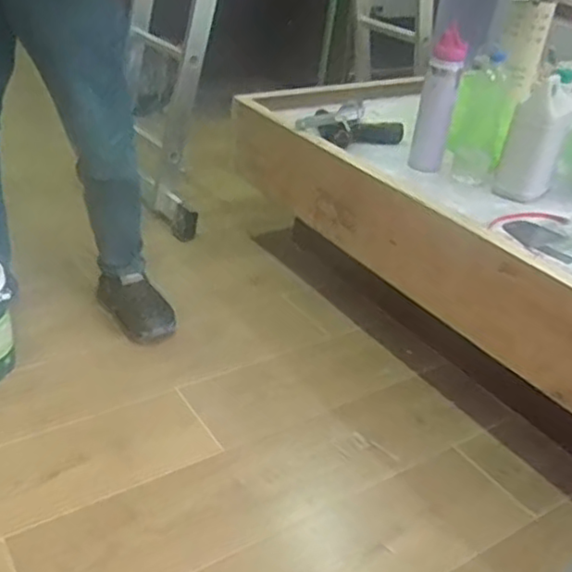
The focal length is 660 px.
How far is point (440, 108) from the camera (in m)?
1.38
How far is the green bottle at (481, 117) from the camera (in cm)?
141.7
